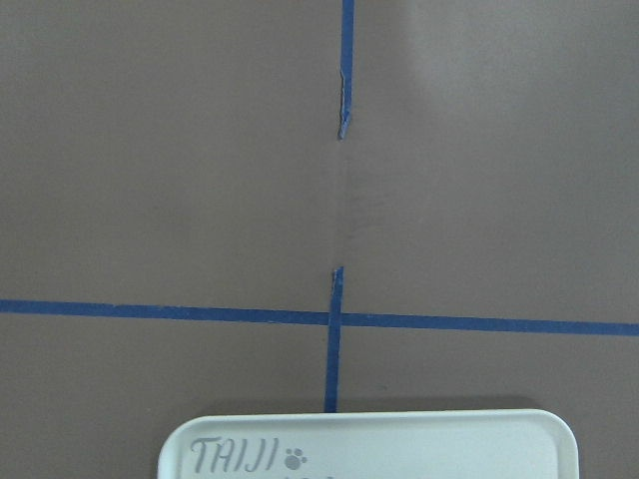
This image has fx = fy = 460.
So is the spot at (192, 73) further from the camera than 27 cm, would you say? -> Yes.
